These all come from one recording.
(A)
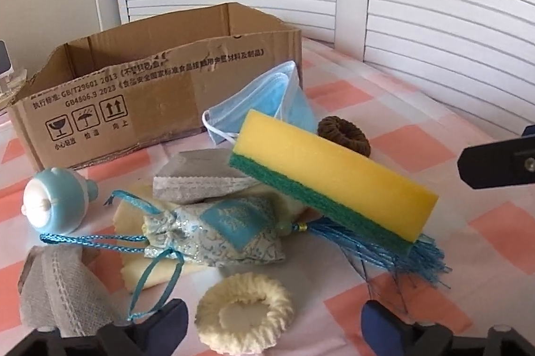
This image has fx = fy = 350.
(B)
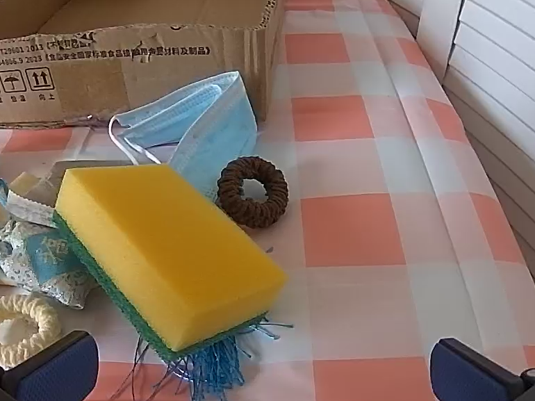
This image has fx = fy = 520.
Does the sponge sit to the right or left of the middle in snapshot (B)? left
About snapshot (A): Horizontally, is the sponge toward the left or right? right
